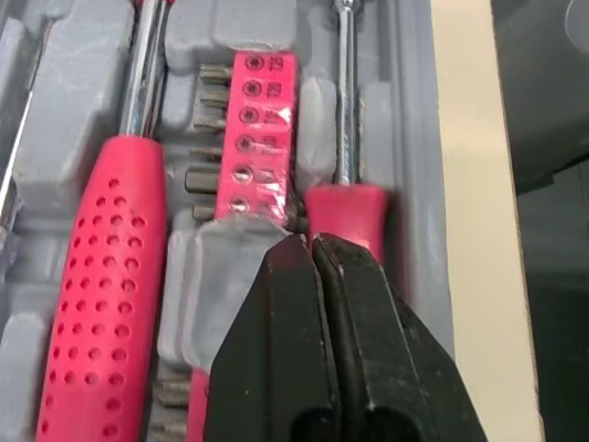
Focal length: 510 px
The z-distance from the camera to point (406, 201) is 4.6 inches.
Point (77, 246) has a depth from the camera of 4.4 inches.
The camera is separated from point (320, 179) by 4.8 inches.
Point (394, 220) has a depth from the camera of 4.7 inches.
